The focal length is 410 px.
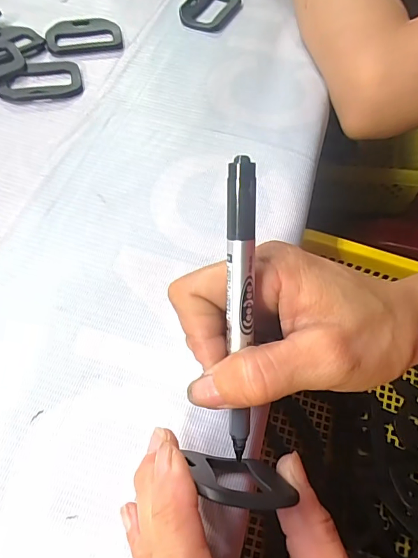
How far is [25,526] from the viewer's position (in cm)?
16.2

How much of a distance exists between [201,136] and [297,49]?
136mm

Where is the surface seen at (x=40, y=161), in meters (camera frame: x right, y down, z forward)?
(-0.113, -0.078, 0.276)

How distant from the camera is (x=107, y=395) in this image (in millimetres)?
196

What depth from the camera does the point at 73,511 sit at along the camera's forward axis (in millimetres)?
167

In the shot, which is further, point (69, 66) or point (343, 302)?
point (69, 66)

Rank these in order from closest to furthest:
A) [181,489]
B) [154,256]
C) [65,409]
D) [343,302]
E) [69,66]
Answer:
1. [181,489]
2. [343,302]
3. [65,409]
4. [154,256]
5. [69,66]

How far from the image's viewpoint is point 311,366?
144 mm

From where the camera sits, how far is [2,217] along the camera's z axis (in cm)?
24.8

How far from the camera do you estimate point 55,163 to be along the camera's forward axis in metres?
0.276

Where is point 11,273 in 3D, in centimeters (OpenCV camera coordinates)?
(-11.2, -0.3, 22.7)

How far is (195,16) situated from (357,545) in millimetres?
460

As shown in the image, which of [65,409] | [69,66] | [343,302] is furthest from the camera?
[69,66]

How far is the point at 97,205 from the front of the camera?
259 mm

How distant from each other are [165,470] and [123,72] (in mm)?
308

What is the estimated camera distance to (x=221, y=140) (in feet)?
0.974

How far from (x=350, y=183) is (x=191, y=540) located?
0.500 meters

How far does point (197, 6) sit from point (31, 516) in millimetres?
413

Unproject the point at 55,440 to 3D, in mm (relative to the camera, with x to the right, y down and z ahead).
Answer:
(-71, 75, 181)

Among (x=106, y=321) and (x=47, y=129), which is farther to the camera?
(x=47, y=129)

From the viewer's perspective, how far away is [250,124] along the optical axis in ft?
1.009

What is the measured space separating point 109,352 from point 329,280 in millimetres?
115

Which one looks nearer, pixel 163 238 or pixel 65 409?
pixel 65 409
